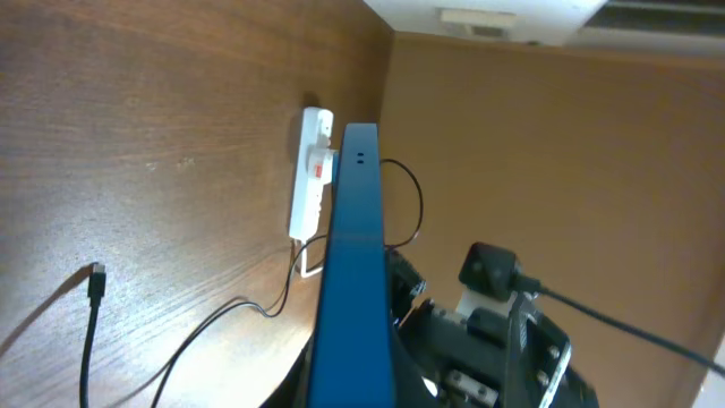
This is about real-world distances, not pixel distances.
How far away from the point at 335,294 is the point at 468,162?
0.814 metres

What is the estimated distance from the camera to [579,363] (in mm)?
832

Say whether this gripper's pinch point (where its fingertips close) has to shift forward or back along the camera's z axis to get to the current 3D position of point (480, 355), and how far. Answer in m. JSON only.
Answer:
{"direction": "forward", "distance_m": 0.186}

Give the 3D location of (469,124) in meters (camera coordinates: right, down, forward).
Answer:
(0.241, -0.183, 0.836)

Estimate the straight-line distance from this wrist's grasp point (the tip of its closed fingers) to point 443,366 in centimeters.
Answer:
21.9

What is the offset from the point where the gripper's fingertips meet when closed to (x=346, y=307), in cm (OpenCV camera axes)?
(-0.3, -1.1, -1.5)

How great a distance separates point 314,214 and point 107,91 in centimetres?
36.7

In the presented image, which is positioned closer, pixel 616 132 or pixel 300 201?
pixel 300 201

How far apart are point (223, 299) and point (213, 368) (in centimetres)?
9.4

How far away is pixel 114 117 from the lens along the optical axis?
27.1 cm

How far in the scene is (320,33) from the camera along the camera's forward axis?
0.535 metres

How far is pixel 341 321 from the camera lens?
0.077 metres

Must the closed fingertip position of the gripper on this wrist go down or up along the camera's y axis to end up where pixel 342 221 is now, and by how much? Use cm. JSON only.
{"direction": "up", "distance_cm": 2.9}

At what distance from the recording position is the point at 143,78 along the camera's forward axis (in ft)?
0.937

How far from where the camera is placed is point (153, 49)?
0.945 ft

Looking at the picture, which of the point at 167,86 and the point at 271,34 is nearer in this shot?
the point at 167,86

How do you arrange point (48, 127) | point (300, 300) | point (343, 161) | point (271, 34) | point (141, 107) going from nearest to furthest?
1. point (343, 161)
2. point (48, 127)
3. point (141, 107)
4. point (271, 34)
5. point (300, 300)

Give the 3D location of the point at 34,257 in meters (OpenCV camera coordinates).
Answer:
(-0.217, 0.035, 0.240)

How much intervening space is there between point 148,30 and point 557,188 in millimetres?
778

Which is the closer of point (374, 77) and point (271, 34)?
point (271, 34)

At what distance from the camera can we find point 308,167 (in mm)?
544

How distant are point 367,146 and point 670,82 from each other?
0.830m

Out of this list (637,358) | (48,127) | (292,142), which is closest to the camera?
(48,127)

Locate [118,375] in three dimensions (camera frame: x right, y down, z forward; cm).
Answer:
(-22.0, 15.4, 32.7)

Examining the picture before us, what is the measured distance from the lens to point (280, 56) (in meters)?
0.454

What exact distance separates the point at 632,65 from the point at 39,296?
3.080ft

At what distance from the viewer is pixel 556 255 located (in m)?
0.809
